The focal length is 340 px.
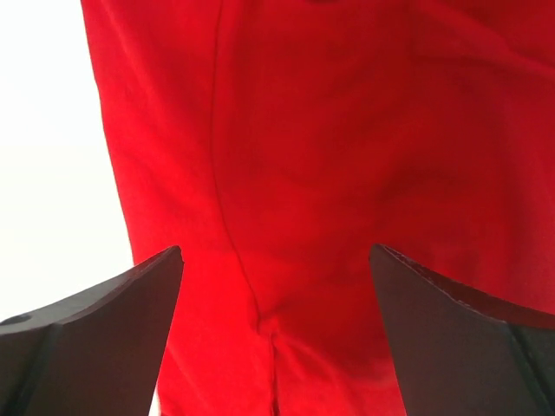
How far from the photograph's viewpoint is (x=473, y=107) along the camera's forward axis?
13.6 cm

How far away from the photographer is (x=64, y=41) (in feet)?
0.656

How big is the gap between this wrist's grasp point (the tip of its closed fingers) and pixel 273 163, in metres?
0.050

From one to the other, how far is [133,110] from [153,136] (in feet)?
0.059

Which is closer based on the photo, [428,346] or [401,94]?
[428,346]

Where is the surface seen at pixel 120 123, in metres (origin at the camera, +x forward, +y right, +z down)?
(0.197, -0.093, -0.052)

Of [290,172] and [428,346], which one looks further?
[290,172]

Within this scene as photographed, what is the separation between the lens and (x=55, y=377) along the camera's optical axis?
0.065 meters

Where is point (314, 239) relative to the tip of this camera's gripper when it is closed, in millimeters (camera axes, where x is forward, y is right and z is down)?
(34, 21, -3)

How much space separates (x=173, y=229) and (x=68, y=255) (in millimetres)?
156

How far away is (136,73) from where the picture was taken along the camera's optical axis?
18.0cm

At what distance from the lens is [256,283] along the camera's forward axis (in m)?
0.211

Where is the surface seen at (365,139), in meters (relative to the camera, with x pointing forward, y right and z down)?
(0.155, 0.040, -0.034)

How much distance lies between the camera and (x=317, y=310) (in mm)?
199

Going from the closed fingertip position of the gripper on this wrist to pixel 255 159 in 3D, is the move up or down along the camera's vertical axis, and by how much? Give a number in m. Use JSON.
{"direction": "up", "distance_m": 0.045}

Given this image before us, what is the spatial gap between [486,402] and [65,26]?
256 mm

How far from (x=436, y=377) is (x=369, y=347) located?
10.7 cm

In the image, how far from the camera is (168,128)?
0.188 m

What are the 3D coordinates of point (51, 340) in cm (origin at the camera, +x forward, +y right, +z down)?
(6.5, -4.4, 2.5)

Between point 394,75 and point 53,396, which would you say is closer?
point 53,396

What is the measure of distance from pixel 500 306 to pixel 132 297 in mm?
98

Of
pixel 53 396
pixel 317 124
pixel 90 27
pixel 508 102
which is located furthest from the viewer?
pixel 90 27

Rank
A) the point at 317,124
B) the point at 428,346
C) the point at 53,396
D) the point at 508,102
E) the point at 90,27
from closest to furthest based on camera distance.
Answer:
the point at 53,396 → the point at 428,346 → the point at 508,102 → the point at 317,124 → the point at 90,27

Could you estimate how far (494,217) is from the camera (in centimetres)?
14.7

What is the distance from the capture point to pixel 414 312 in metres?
0.103

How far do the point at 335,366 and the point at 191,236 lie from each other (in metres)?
0.119

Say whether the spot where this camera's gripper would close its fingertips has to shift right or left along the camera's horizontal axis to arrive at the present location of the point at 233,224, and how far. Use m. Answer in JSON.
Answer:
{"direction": "left", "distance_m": 0.025}
